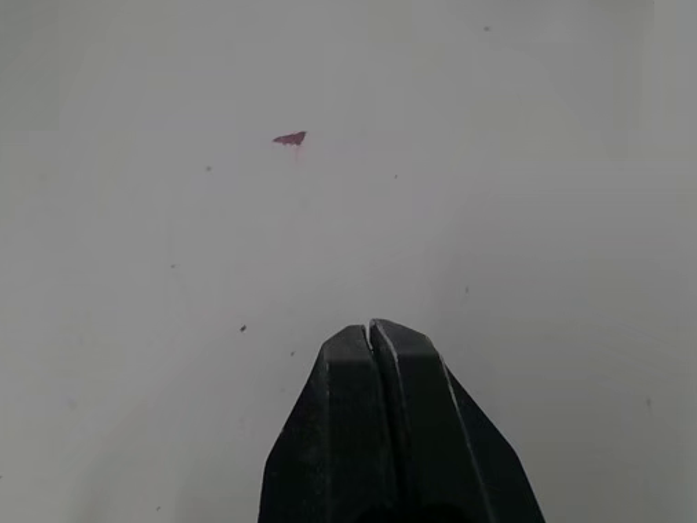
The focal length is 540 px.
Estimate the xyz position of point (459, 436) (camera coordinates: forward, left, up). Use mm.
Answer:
(66, -14, -22)

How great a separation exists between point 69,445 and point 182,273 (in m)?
0.042

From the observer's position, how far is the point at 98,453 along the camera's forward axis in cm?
10.3

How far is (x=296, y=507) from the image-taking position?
59mm

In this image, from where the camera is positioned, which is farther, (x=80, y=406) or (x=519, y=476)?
(x=80, y=406)

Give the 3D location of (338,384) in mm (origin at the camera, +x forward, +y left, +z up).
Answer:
(73, 1, -17)

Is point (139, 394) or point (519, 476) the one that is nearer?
point (519, 476)

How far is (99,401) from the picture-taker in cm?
10.6

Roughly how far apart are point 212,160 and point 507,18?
0.077 metres

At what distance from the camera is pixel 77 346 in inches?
4.30

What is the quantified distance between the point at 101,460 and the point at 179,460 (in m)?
0.016

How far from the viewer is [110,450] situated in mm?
103

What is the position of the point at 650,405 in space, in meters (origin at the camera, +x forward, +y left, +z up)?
(0.105, -0.059, -0.028)

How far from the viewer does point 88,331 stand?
0.110 m

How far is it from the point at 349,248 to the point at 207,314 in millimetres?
33

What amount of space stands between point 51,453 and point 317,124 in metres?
0.090

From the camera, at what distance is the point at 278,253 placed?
0.116 m

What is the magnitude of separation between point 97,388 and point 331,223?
6.0 cm

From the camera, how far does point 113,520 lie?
100 mm

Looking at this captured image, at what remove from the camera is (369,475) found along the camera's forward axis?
61mm
